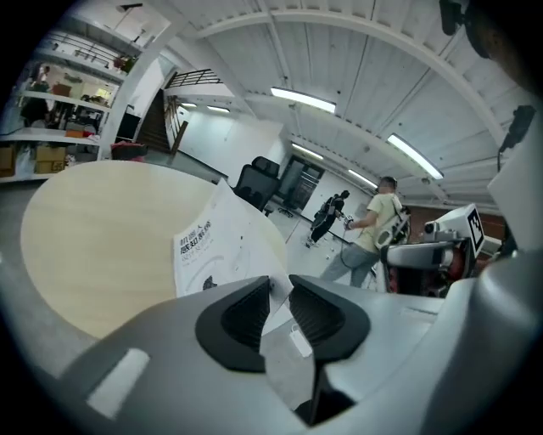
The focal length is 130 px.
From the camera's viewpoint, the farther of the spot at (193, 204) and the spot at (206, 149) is the spot at (206, 149).
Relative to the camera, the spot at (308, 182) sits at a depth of 481 cm.
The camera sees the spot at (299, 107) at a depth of 233 cm.
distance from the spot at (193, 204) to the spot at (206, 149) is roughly 540 cm
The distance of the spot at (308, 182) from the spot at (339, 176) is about 128 cm.
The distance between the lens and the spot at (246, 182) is 149 cm.
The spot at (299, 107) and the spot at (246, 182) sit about 236 cm from each other.
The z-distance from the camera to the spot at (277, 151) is 430 cm.
